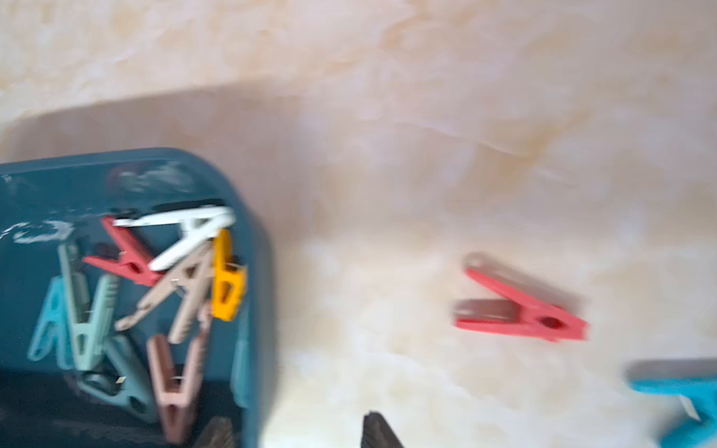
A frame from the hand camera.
1. Determine whether point (650, 264) is located at a distance greater than 5 in from the camera.
yes
2. How far is point (560, 258) from me, looking through this camera? Roughly is fine.
8 in
3. Can you estimate how far point (303, 108) is from point (543, 357)? Roughly is fine.
7 in
4. Find the depth of point (543, 357). Roughly is fine.
8 in
5. Depth reading at point (73, 82)? Roughly is fine.
9 in
6. From the camera, how far is point (374, 425)? Roughly is fine.
4 in
